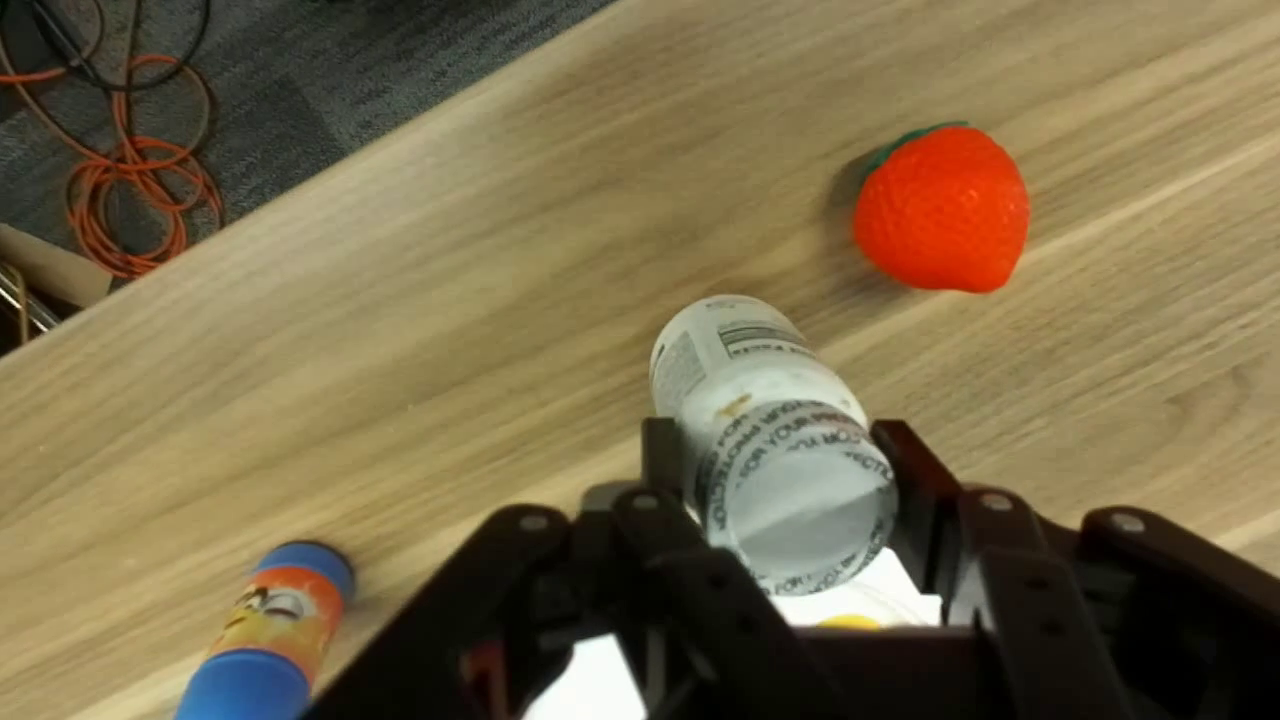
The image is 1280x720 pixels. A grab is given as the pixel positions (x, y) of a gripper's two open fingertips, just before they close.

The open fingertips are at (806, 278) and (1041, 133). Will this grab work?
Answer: Yes

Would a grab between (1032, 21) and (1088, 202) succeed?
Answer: No

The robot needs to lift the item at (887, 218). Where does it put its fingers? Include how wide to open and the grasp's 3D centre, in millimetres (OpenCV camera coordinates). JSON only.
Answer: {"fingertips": [[861, 301], [979, 83]], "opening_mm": 67, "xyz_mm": [79, -48, 211]}

